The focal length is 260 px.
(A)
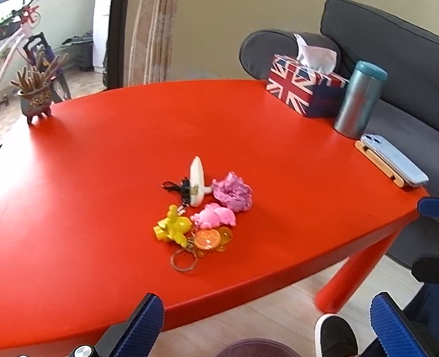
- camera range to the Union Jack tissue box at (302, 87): 50.4 cm.
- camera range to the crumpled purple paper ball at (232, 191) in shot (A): 27.1 cm.
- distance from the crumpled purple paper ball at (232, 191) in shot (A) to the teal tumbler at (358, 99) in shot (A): 33.5 cm.
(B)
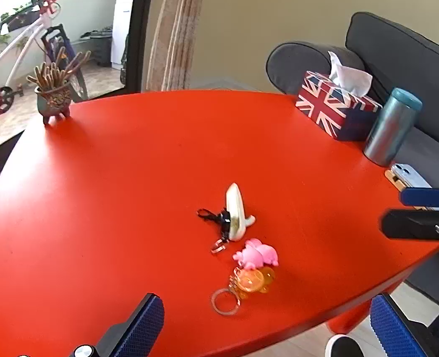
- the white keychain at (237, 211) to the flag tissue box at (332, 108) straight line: 35.2 cm.
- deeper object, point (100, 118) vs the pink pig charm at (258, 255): Point (100, 118).
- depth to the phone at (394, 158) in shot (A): 38.6 cm.
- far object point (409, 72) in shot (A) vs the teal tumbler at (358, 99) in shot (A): Point (409, 72) in shot (A).
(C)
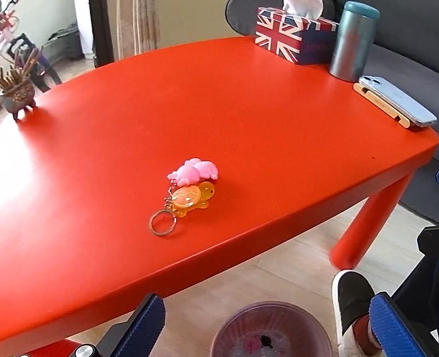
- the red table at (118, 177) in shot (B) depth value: 31.8 cm.
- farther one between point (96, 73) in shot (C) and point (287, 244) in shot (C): Point (287, 244) in shot (C).
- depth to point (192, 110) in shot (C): 33.9 cm.
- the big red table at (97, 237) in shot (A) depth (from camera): 23.8 cm.
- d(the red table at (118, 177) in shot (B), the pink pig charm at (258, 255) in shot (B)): 20.5 cm.
